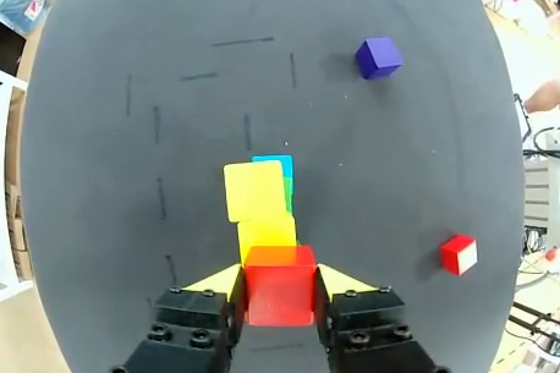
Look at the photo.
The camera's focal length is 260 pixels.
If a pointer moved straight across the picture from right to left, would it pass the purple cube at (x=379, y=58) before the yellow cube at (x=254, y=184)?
yes
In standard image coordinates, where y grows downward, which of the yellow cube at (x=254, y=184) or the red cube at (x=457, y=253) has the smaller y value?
the yellow cube
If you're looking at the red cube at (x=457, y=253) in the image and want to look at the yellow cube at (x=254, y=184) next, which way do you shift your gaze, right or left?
left
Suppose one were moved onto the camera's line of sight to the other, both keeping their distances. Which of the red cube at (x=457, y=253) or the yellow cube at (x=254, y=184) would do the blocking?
the yellow cube
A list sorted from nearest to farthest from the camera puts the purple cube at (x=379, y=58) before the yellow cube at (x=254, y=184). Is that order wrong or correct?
wrong
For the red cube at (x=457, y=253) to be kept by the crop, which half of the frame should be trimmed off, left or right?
left
